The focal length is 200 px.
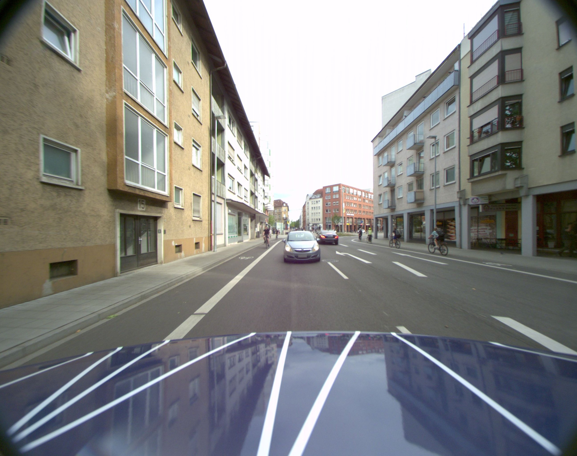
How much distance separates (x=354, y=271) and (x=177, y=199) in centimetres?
864

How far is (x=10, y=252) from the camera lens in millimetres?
3822

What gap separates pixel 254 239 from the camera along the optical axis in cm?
2931

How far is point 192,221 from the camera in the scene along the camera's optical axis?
10825mm

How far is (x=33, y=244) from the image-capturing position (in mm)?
4158

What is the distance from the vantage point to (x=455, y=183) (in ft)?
53.1

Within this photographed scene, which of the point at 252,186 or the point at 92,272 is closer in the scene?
the point at 92,272

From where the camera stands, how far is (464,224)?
15.2 m

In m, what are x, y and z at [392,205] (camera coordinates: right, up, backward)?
(13.40, 3.24, -26.37)

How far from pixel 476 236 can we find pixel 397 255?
1038cm

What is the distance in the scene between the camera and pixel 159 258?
8115 millimetres

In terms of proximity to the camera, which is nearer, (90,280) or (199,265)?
(90,280)

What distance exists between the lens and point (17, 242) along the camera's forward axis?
12.9 ft

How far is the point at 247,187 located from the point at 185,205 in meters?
15.3

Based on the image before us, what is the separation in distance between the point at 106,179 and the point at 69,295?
309 cm

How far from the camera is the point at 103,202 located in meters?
5.72

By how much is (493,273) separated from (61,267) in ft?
45.1

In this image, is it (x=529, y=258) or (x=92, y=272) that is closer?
(x=92, y=272)

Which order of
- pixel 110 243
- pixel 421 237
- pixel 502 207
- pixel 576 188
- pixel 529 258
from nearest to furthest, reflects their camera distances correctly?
pixel 110 243 < pixel 576 188 < pixel 529 258 < pixel 502 207 < pixel 421 237

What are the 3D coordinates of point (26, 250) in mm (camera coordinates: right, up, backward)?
(-5282, -407, -4060)

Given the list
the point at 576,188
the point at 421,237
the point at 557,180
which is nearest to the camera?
the point at 576,188

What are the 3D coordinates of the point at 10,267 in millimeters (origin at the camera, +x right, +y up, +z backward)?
(-5267, -704, -3826)

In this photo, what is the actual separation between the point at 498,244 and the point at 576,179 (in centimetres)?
787
